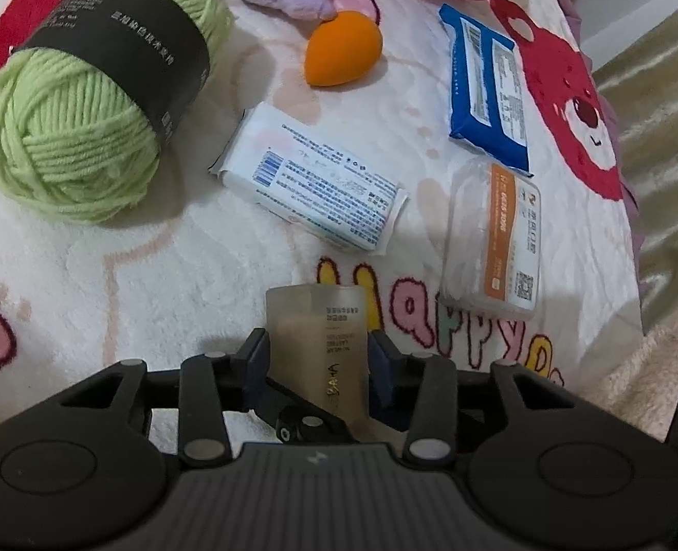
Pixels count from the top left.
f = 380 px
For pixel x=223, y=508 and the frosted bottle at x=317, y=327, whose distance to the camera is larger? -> The frosted bottle at x=317, y=327.
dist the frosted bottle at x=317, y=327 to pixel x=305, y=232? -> 5.4 cm.
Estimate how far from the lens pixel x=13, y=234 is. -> 12.5 cm.
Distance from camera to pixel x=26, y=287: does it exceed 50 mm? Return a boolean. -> True
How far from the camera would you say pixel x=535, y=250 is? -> 21.7 cm.
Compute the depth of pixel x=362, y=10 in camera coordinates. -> 21.2 cm.
